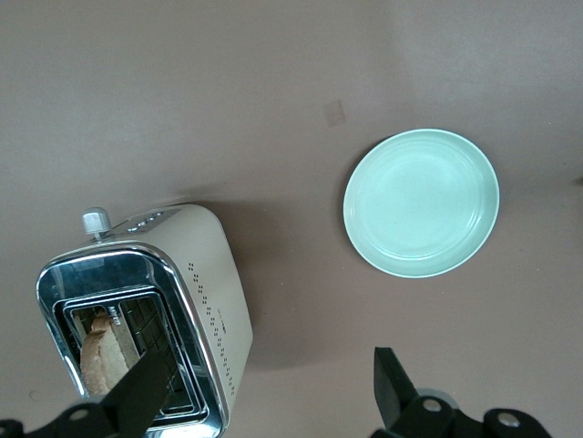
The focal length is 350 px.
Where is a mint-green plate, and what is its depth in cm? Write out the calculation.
Pixel: (422, 198)
Opposite edges: (365, 259), (477, 147)
Size in the image = sqrt((477 - 365)**2 + (259 - 147)**2) = 158 px
True size ~ 20.1 cm
Distance = focal length * true size / size in the image = 350 * 20.1 / 158 = 44.5 cm
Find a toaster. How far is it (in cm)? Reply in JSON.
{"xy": [157, 274], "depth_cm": 32.8}
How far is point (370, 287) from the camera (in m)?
0.521
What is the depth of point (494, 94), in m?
0.437
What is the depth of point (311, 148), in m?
0.467
